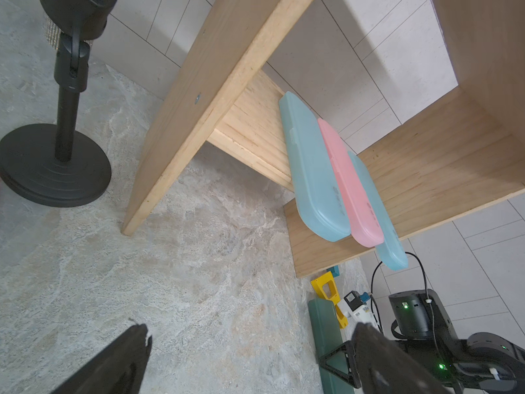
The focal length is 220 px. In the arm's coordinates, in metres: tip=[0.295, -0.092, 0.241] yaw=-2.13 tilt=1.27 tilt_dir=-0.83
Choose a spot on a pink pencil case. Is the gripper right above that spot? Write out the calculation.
Pink pencil case: at (367, 233)
Spot straight below the gripper: (107, 375)
Offset right in the picture: about 0.190 m
Offset up in the picture: about 0.130 m
Picture right, in the arm's axes = (cos(yaw), sin(yaw)) = (cos(-2.13), sin(-2.13)) = (-0.531, -0.848)
Picture up, in the arm's axes = (-sin(yaw), cos(yaw)) = (0.848, -0.531)
Move = offset right * picture right + offset up * picture up = 0.190 * (-0.531, -0.848) + 0.130 * (0.848, -0.531) = (0.009, -0.230) m
Goal = tip + move = (0.295, -0.092) + (0.009, -0.230) = (0.304, -0.322) m
Length of the move = sqrt(0.009^2 + (-0.230)^2) = 0.230 m
Lined up (within 0.02 m)? 0.230 >= 0.02, so no
